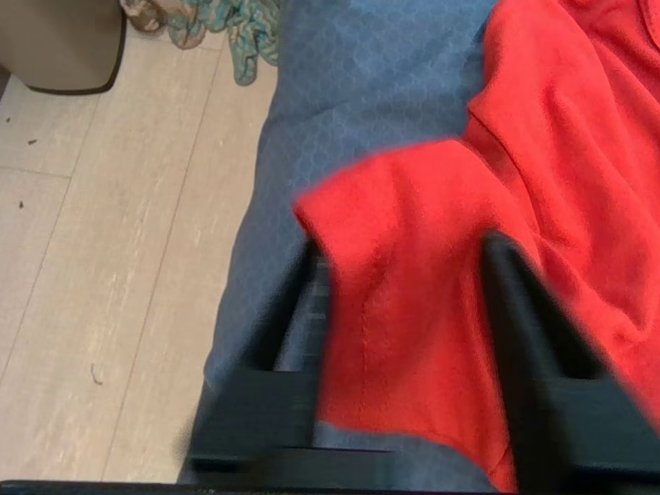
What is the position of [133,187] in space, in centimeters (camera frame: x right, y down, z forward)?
(-37.6, -11.6, 88.9)

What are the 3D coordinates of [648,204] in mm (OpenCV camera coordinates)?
(128, -17, 166)

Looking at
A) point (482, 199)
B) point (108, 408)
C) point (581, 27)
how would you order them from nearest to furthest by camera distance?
1. point (482, 199)
2. point (581, 27)
3. point (108, 408)

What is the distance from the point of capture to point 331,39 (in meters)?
0.225

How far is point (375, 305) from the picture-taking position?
126mm

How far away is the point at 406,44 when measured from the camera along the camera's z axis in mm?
205

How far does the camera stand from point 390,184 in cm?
12.1

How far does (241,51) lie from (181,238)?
1.430 ft

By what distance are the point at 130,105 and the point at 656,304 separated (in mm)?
991

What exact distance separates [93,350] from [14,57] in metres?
0.532

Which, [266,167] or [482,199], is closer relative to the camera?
[482,199]

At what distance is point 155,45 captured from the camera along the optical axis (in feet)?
3.208

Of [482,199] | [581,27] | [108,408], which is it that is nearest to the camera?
[482,199]

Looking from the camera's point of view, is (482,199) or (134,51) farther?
(134,51)

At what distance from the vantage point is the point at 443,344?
13.2 centimetres

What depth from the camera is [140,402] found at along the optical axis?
782 millimetres

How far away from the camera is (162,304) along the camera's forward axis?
0.827 metres

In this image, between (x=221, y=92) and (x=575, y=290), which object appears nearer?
(x=575, y=290)

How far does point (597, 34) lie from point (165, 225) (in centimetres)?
80.6

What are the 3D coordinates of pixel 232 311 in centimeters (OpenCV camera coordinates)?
(-4.7, 3.1, 22.0)

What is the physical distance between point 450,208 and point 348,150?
0.302 feet

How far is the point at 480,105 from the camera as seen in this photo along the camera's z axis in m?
0.170

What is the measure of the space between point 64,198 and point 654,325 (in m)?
0.970
